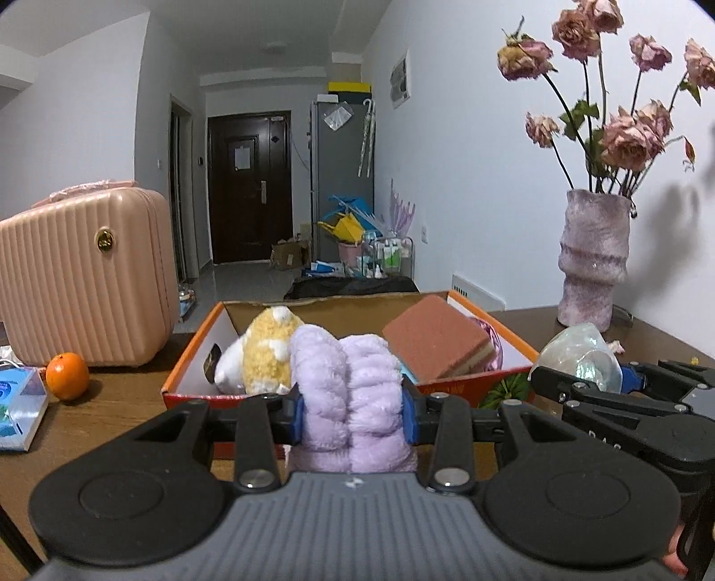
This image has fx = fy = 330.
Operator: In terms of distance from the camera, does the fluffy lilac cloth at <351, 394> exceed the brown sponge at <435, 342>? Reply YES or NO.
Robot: NO.
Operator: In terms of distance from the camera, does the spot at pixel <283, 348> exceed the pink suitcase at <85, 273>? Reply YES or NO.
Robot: NO.
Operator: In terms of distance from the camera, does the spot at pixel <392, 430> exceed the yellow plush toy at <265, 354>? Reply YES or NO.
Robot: NO.
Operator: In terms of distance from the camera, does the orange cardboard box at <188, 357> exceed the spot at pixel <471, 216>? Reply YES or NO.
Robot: NO.
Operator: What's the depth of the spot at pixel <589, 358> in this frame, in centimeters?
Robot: 16.7 centimeters.
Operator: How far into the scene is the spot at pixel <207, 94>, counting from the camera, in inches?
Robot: 147.1 inches.
